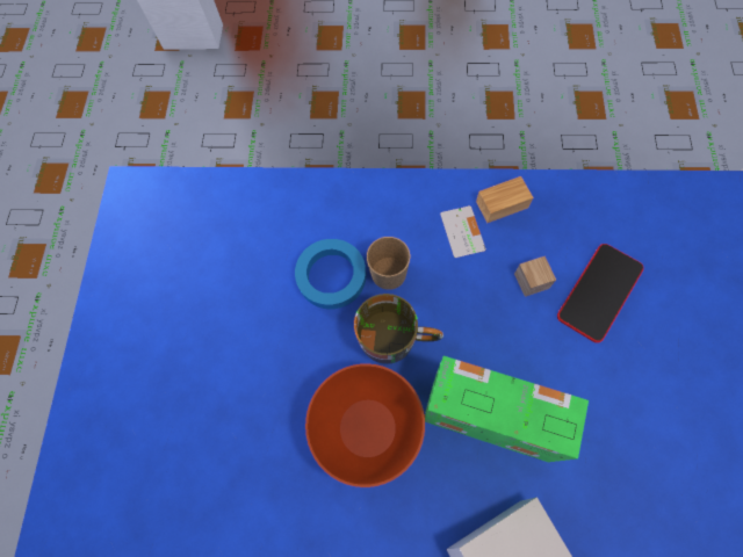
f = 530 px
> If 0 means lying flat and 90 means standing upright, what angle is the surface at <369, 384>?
52°.
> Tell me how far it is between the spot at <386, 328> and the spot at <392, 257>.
12.2 cm.
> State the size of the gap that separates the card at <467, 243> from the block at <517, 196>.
1.2 cm.
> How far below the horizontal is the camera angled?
69°.
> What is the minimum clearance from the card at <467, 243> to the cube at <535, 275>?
6.0 cm.
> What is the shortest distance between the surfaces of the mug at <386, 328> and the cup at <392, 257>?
2.9 cm.
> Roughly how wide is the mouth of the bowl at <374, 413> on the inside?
15.3 cm.
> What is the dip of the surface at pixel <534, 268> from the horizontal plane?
0°.
